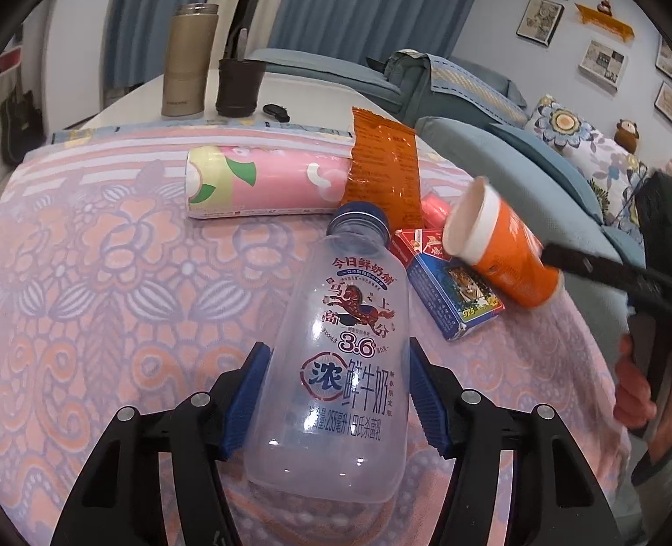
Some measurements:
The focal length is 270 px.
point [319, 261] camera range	12.1 centimetres
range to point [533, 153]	81.8 centimetres
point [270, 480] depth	6.3 centimetres
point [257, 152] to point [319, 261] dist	9.6 centimetres
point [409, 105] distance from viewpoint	101.7 centimetres
